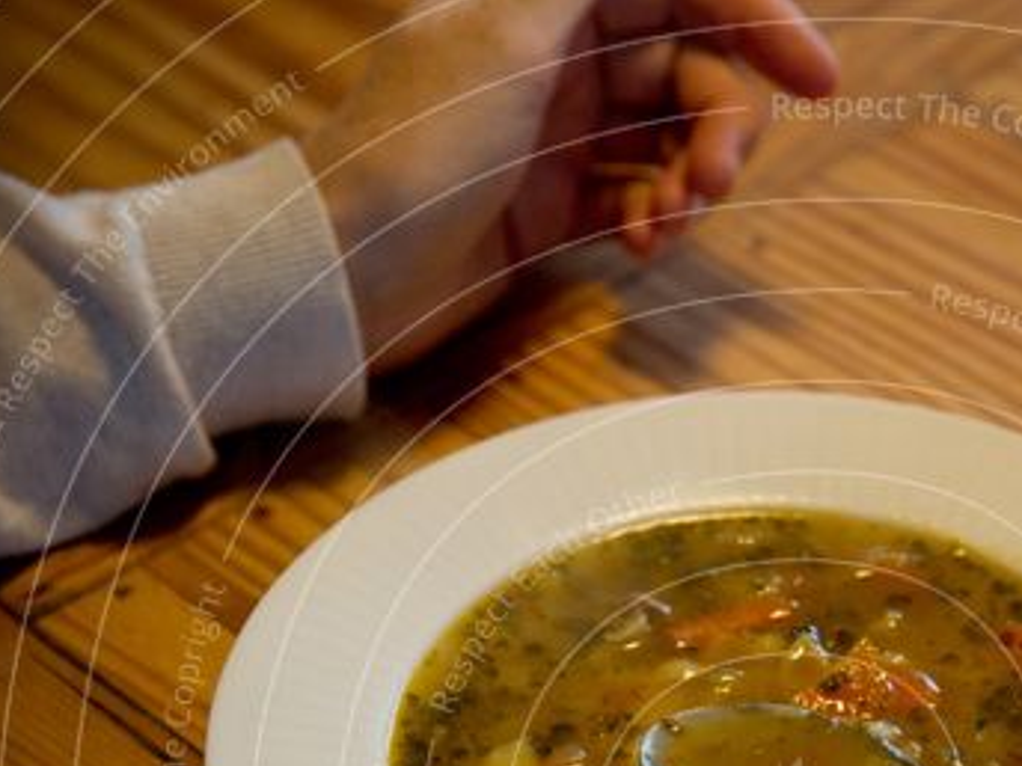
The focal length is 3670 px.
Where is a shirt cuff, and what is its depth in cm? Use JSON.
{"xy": [254, 292], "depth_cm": 96.6}
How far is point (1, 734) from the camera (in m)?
0.89
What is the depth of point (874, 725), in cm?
84.9
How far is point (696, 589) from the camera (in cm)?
88.1
